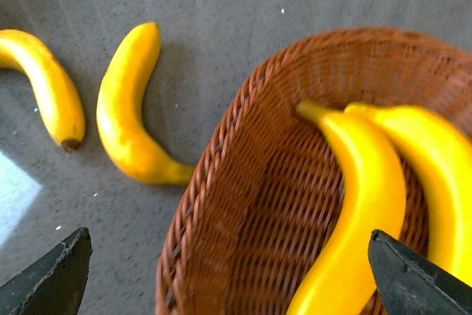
The thicker banana at (433, 146) right of the gripper? -> yes
Is the gap between the fingertips and the thinner banana at (136, 153) smaller than 40 centimeters? -> yes
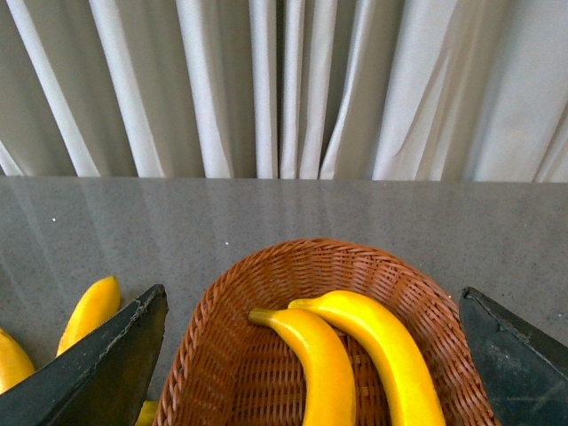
The thicker banana at (16, 366) right of the gripper? -> no
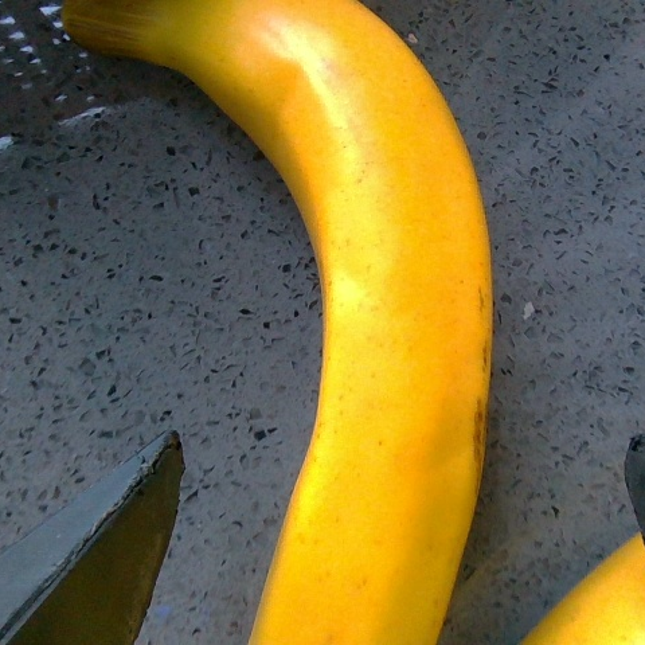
The banana at (325, 88) right of the gripper? -> no
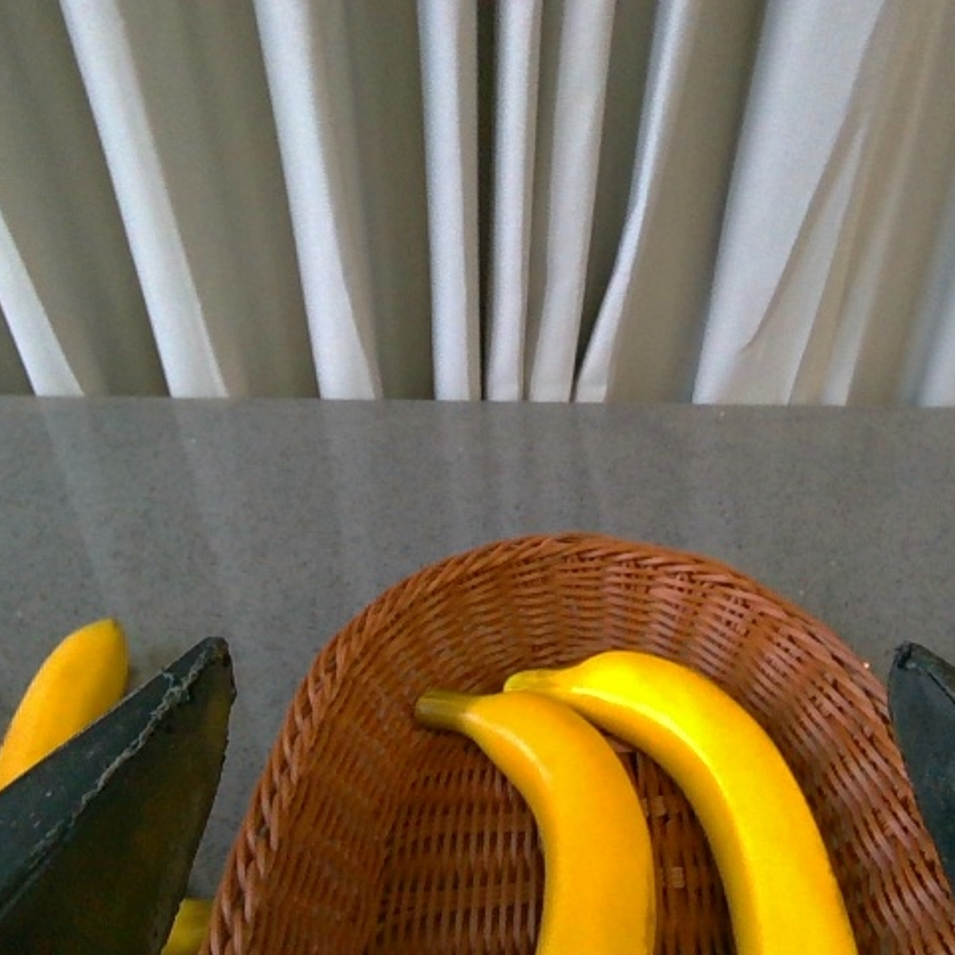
The thicker banana at (82, 677) right of the gripper? -> no
